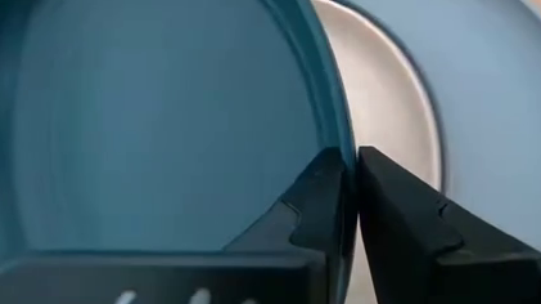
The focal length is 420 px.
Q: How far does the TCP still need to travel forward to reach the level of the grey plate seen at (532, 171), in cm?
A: 7.6 centimeters.
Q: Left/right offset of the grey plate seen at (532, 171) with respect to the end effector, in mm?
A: Right by 95 millimeters.
